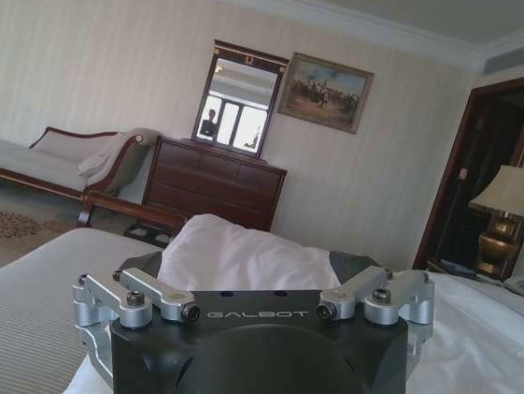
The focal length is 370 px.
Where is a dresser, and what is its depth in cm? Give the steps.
Location: (194, 178)
Endpoints: (150, 168), (277, 200)
Size in the image = sqrt((277 - 150)^2 + (200 - 168)^2) = 131 px
Physical size: about 114.1 cm
Distance from the camera = focal length * physical size / size in the image = 370 * 114.1 / 131 = 322.3 cm
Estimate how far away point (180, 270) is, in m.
0.949
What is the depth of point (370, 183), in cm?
369.0
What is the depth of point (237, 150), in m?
3.655
